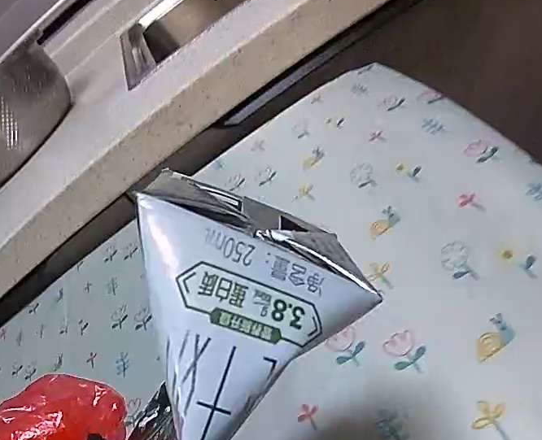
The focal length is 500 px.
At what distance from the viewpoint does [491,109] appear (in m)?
0.518

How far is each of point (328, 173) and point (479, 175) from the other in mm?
107

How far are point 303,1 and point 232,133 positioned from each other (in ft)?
0.446

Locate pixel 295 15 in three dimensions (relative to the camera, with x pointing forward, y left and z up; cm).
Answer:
(40.5, -2.8, 17.3)

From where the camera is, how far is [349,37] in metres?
0.428

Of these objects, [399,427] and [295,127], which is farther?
[295,127]

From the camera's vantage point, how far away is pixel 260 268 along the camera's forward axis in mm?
82

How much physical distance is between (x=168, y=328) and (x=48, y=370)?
0.349 meters

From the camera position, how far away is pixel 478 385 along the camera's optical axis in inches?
7.15

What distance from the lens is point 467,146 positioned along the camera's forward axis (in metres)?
0.278

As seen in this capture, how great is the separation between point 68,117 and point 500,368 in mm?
587

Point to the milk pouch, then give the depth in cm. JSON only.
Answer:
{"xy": [223, 333], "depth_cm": 7.4}

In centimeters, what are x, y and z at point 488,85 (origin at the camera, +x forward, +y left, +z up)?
(50.1, -24.0, 15.2)

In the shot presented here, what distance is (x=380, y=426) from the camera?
0.192 m

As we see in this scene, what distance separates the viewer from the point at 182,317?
0.245ft

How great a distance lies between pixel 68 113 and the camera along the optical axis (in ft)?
2.086

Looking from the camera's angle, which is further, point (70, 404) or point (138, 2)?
point (138, 2)

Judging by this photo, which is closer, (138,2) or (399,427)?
(399,427)
